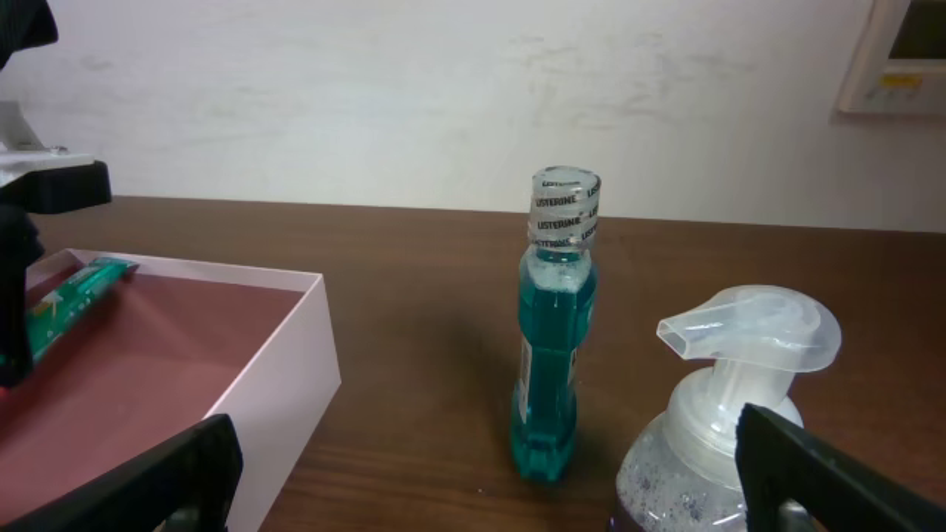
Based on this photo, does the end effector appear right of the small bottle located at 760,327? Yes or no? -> No.
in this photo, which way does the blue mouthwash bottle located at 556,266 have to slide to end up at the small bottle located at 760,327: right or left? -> Right.
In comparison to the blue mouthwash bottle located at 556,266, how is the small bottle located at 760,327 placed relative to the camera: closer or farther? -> Closer.
